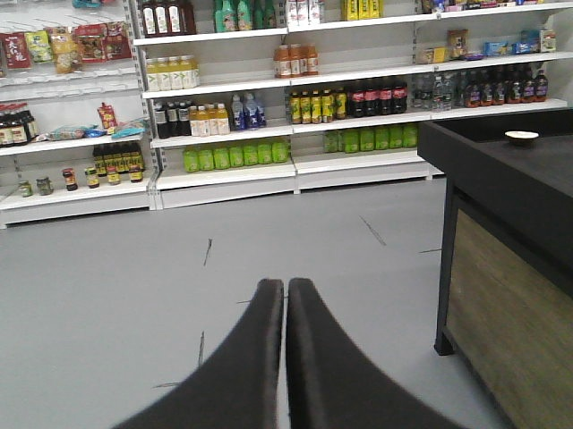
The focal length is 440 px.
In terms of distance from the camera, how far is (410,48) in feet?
9.98

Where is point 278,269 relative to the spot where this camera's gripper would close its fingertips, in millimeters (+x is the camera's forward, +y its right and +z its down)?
(1886, -17, 278)

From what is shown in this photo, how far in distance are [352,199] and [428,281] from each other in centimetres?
100.1

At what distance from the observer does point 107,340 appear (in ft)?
5.36

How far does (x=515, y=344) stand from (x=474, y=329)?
0.19m

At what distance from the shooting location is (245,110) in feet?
9.30

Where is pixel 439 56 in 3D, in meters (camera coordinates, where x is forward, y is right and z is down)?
(2.871, 1.014, -0.943)

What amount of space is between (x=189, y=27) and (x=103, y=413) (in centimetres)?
218.1

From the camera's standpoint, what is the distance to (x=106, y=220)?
8.979 ft

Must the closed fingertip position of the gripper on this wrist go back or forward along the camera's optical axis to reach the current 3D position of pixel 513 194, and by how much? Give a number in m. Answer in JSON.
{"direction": "forward", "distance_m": 0.707}

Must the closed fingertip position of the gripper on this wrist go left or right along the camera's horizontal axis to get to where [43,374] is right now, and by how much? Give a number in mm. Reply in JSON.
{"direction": "left", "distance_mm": 797}

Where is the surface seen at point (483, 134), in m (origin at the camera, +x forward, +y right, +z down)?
(1.231, 0.559, -0.188)

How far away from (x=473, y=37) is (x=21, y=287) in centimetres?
311.3

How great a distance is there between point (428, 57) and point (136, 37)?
74.22 inches

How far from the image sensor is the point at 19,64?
9.188 feet

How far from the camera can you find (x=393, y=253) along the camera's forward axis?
2057 mm

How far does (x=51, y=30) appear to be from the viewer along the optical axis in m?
2.75

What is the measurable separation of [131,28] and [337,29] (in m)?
1.32

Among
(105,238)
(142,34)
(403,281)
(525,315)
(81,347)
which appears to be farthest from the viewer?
(142,34)

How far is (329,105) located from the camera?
2.85 meters

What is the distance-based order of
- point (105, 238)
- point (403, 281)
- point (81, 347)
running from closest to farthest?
point (81, 347)
point (403, 281)
point (105, 238)

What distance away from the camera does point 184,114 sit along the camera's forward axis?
2.82 meters

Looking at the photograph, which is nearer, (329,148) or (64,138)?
(64,138)

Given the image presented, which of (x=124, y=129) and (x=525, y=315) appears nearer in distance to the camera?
(x=525, y=315)

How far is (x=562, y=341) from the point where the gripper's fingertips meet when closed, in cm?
91.4

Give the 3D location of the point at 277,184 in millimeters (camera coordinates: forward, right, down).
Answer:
(2874, -36, -113)

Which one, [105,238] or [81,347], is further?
[105,238]
